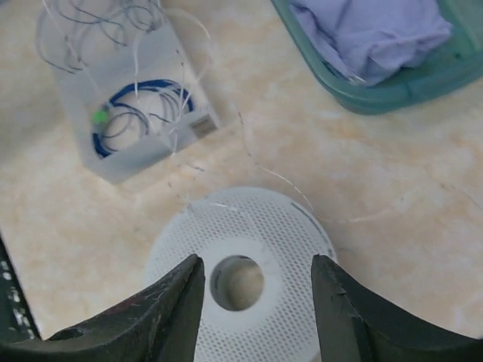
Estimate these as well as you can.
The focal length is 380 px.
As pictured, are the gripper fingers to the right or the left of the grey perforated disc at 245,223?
right
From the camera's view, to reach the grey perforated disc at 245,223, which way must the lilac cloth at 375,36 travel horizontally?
left
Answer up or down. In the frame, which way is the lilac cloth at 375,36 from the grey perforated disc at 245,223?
up
